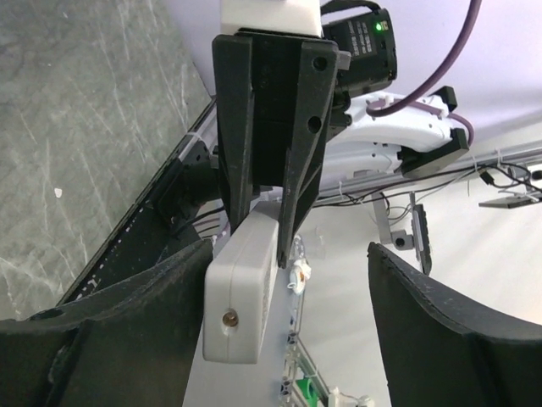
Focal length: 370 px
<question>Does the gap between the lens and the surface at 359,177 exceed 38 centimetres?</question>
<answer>yes</answer>
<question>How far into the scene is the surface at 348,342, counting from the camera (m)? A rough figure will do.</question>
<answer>1.60</answer>
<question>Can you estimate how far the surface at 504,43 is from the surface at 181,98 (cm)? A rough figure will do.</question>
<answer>63</answer>
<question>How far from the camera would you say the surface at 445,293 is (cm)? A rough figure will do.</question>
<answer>9</answer>
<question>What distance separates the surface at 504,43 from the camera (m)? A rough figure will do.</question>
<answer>0.68</answer>
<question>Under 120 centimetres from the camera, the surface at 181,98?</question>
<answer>yes</answer>
